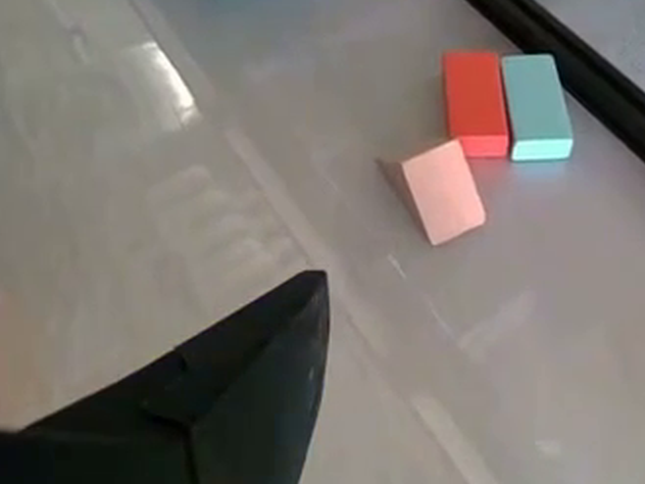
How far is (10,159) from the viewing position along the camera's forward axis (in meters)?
0.351

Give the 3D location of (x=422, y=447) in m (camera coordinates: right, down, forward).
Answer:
(0.038, 0.078, 0.242)

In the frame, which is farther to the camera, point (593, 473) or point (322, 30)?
point (322, 30)

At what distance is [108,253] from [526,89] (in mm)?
216

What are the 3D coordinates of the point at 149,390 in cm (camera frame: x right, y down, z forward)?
(-1.7, 1.5, 7.0)

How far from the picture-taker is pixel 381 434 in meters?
0.248

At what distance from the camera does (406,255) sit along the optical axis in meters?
0.287

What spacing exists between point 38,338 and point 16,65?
0.181 meters

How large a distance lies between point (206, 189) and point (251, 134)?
0.128 feet

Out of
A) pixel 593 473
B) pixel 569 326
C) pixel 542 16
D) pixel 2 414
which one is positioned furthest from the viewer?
pixel 542 16

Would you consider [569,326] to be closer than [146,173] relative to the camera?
Yes

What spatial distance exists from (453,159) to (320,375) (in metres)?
0.197

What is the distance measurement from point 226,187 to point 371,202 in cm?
7.2

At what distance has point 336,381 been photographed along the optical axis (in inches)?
10.31

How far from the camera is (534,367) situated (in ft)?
0.822

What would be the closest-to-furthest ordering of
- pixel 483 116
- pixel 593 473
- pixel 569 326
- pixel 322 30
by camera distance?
pixel 593 473 → pixel 569 326 → pixel 483 116 → pixel 322 30

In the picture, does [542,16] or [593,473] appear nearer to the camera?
[593,473]

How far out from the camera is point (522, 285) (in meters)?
0.271

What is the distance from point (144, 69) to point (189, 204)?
105 mm

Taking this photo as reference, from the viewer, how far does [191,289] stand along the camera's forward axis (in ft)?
0.968

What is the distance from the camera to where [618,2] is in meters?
1.524

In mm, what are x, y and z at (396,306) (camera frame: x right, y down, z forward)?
(33, 28, 275)

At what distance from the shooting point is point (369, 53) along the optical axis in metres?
0.361
